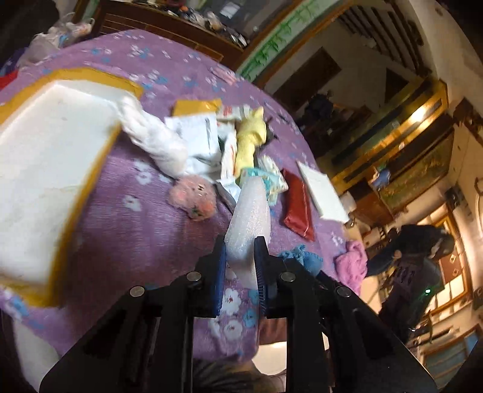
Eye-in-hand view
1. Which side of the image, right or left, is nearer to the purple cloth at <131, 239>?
Left.
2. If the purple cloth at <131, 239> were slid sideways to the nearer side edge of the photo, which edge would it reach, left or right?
Left.
